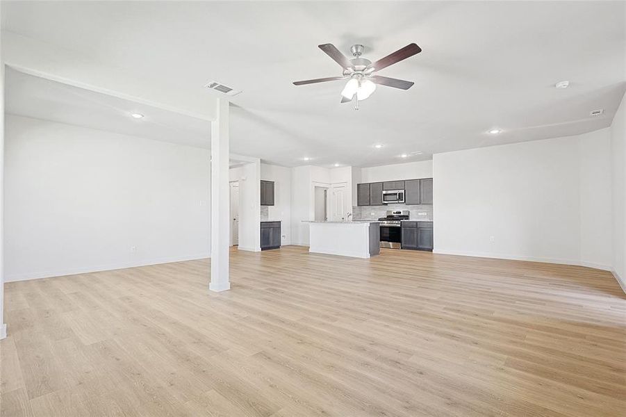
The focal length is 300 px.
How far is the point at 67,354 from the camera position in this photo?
7.77ft

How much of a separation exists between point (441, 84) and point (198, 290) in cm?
431

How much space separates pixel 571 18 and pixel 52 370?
4864mm

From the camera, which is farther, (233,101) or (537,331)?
(233,101)

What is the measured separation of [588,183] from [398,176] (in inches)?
188

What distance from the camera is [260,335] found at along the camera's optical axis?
2.71 metres

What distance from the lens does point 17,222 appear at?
492 centimetres

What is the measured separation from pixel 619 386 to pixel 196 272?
5527mm

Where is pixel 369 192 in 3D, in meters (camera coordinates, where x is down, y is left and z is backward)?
(-0.54, -1.95, -10.23)

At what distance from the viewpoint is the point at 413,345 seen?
2482 mm

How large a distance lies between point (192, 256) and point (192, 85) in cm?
456

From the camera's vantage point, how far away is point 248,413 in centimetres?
164

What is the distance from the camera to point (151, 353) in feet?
7.78

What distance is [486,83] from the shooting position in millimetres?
3703

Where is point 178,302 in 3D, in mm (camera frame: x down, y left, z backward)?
(1176, 1684, -3693)

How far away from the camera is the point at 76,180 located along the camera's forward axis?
5.50 metres

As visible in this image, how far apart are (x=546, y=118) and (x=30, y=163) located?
8853 mm

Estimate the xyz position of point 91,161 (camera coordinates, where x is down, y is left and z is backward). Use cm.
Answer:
(-90, 427, -570)

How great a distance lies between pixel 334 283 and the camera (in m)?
4.66

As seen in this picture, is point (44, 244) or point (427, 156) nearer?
point (44, 244)

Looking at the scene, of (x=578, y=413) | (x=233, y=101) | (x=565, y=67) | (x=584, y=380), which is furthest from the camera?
(x=233, y=101)

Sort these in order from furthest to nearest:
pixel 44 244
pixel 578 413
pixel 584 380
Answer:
pixel 44 244, pixel 584 380, pixel 578 413
